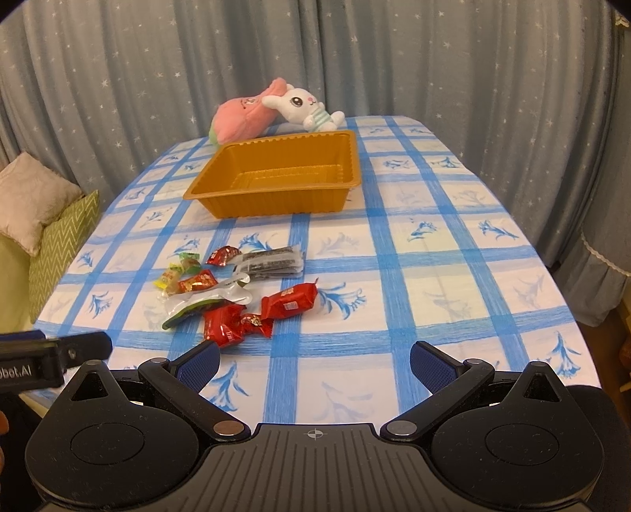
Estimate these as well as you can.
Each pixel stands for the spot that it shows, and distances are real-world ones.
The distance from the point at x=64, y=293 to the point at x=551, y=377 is 603 mm.
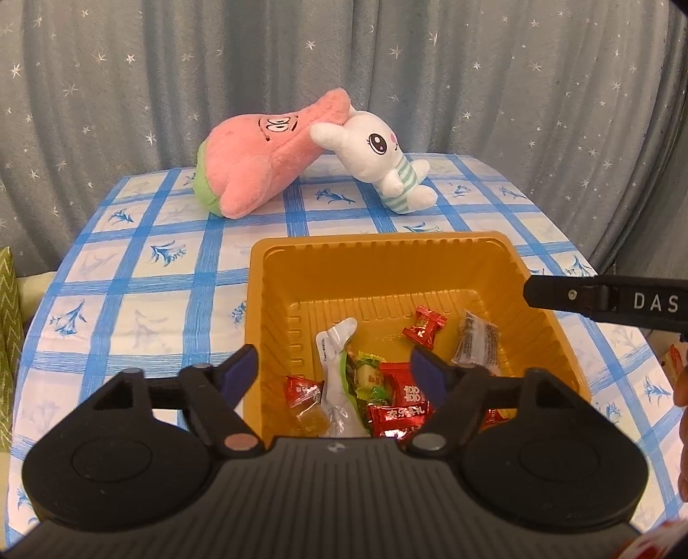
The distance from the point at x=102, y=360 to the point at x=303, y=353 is 214 mm.
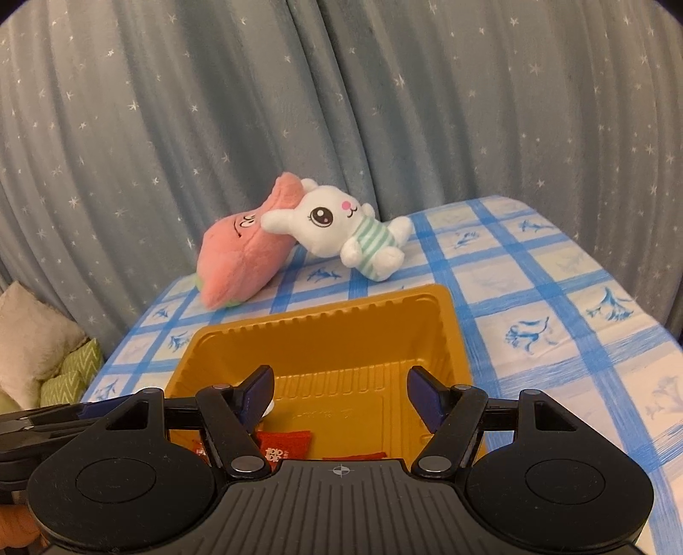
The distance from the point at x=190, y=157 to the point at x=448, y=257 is 566 mm.
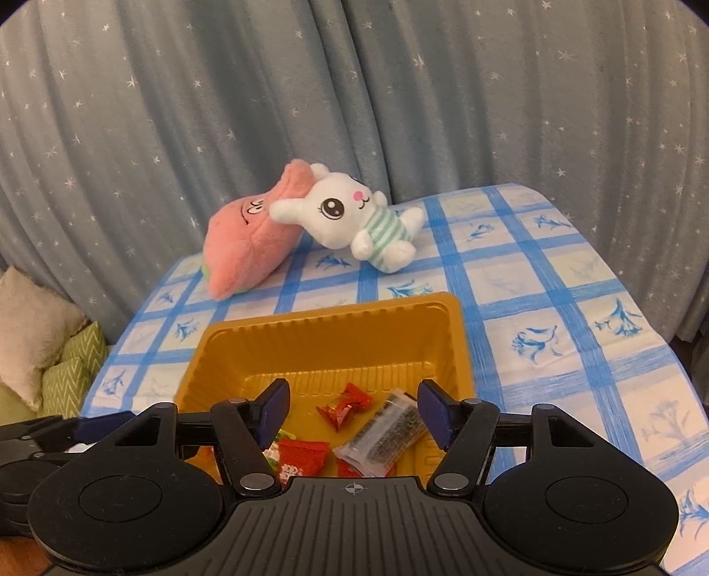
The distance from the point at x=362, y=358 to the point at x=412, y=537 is 288 mm.
